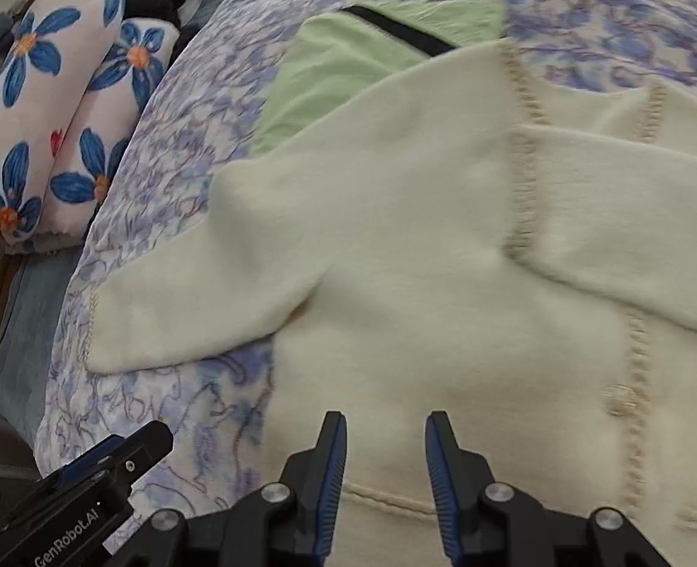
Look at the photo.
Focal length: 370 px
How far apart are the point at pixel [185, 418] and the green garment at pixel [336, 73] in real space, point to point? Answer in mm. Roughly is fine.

~409 millimetres

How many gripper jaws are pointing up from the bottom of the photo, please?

Two jaws

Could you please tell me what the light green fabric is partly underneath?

The cream cardigan

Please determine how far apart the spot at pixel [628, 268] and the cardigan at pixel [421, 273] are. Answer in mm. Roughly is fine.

Roughly 165 millimetres in a straight line.

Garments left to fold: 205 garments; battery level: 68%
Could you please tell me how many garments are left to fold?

There are 205 garments left to fold.

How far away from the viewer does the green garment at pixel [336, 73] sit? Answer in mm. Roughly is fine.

The camera is 370 millimetres from the green garment at pixel [336, 73].

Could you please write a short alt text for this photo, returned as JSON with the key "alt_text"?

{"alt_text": "A cream cardigan with braided trim laid out on floral fabric, with black gripper jaws in the foreground"}

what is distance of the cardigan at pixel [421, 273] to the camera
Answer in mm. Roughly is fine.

It's roughly 280 millimetres from the lens.

